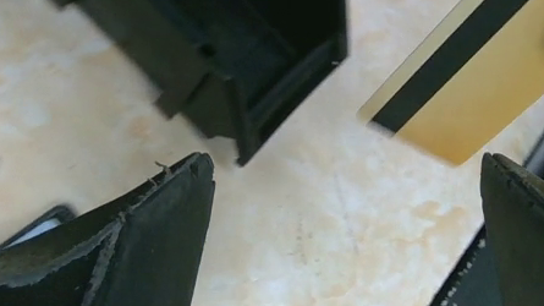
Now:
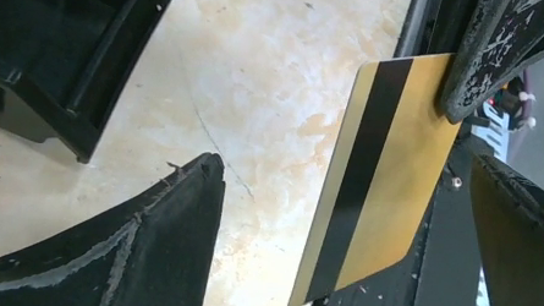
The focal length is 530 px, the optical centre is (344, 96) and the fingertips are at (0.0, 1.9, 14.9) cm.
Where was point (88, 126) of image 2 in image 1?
[255, 136]
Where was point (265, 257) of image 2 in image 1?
out of view
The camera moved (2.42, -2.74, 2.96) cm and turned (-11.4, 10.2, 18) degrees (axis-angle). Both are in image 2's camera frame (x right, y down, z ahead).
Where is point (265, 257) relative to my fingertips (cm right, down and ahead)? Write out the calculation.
In image 1: out of view, so can't triangulate
Estimated depth ≈ 32.2 cm
Right of the camera = (x − centre x) × depth ÷ focal length = (265 − 344) × 32.2 ÷ 530 = -4.8 cm
Down from the camera = (y − centre y) × depth ÷ focal length = (257 − 96) × 32.2 ÷ 530 = 9.8 cm
Offset = (right, down, depth) − fingertips = (-4.8, 9.8, 32.2) − (0.0, 1.9, 14.9) = (-4.8, 7.9, 17.3) cm
Would closing now pinch that exact spot? no
